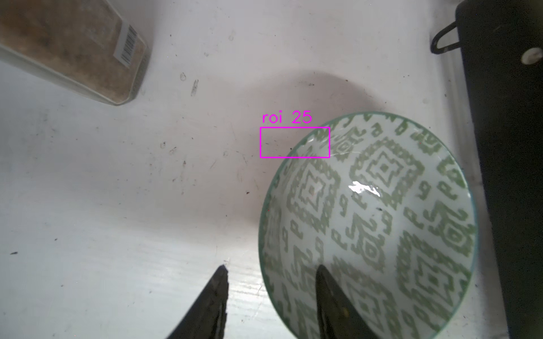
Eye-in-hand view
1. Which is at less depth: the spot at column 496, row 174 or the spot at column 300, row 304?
The spot at column 300, row 304
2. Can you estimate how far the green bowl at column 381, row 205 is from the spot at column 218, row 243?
About 4.8 inches
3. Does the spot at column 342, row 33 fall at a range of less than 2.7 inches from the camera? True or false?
False
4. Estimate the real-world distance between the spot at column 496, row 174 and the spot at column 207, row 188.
About 8.1 inches
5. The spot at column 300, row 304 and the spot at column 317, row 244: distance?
About 1.7 inches
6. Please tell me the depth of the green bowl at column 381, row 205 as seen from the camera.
About 5.5 inches
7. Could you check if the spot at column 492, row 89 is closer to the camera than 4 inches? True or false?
False
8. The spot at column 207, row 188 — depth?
About 5.5 inches
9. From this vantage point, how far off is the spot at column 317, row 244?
About 5.4 inches
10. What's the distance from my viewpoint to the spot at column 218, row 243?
About 5.5 inches
